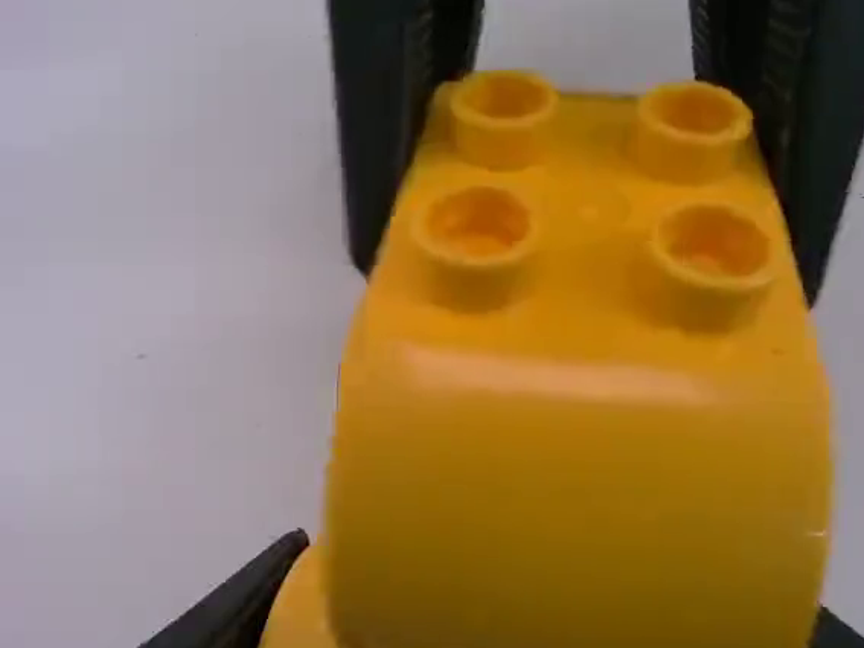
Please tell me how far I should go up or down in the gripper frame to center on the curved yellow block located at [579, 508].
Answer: I'd say 4.6 centimetres up.
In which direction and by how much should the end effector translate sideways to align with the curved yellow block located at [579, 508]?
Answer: 0.5 centimetres to the right, roughly.
